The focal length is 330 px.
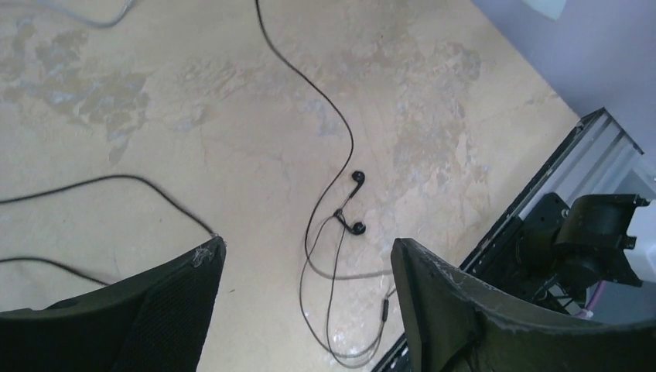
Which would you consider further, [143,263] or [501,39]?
[501,39]

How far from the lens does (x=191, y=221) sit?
0.37 m

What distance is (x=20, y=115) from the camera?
1.160 ft

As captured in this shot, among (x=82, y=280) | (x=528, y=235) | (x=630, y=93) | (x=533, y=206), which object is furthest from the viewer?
(x=630, y=93)

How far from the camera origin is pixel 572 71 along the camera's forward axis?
1.781ft

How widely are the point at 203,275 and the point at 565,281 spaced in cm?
39.0

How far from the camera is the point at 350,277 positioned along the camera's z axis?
1.293 ft

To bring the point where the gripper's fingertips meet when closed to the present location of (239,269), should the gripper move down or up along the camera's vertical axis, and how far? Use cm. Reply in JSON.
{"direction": "down", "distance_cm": 6.4}

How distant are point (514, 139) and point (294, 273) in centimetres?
38.0

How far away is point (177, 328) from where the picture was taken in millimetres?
103

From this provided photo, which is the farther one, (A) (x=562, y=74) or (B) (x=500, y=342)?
(A) (x=562, y=74)

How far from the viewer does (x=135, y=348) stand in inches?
3.20

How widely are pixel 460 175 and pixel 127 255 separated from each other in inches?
16.55

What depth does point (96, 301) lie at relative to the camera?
0.08m

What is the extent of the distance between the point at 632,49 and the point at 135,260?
70.4 centimetres

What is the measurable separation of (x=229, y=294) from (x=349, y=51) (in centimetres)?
35.4

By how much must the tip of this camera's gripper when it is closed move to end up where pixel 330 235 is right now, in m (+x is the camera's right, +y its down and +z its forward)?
(0.005, 0.031, 0.253)

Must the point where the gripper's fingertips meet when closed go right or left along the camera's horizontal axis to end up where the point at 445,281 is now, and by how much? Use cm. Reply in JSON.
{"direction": "right", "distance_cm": 4.2}

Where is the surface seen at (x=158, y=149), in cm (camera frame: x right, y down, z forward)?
(-19.9, -4.6, 37.9)

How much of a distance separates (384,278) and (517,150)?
0.941 feet

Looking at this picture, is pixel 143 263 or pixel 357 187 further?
pixel 357 187

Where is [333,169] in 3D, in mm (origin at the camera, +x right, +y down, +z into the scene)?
(0, -25, 422)

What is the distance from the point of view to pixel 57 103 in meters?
0.36

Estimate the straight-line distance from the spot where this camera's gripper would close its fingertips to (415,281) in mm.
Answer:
45

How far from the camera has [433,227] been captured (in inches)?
17.11

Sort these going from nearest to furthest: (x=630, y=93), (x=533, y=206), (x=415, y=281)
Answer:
(x=415, y=281)
(x=533, y=206)
(x=630, y=93)

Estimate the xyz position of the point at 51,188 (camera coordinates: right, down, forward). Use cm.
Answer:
(-29.5, 0.0, 34.4)
